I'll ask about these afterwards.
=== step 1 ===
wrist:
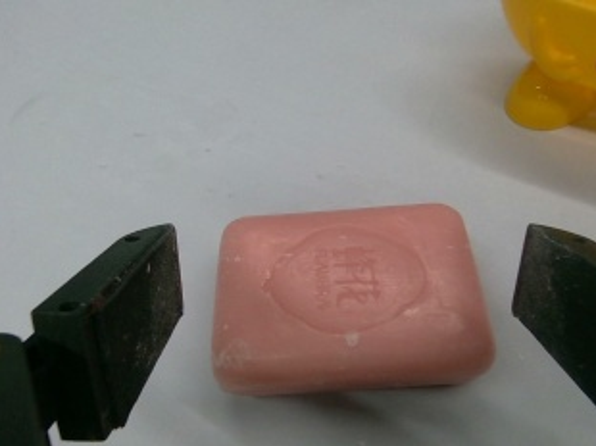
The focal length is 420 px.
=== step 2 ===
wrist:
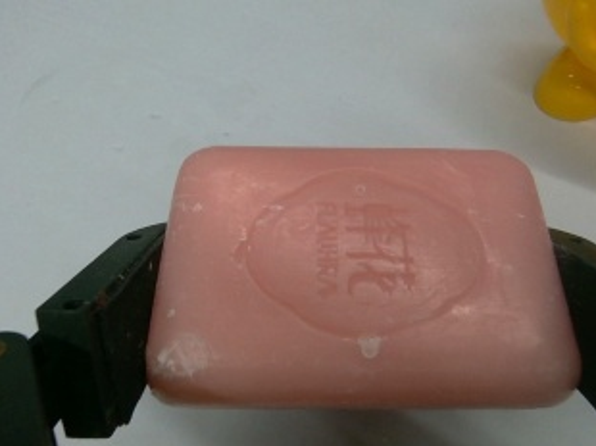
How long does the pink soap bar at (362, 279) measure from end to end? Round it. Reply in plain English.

The overall length of the pink soap bar at (362, 279) works out to 7 cm.

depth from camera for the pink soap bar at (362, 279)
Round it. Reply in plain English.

The camera's distance to the pink soap bar at (362, 279) comes out to 7 cm.

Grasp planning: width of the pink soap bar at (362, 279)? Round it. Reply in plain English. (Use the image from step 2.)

The width of the pink soap bar at (362, 279) is 5 cm.

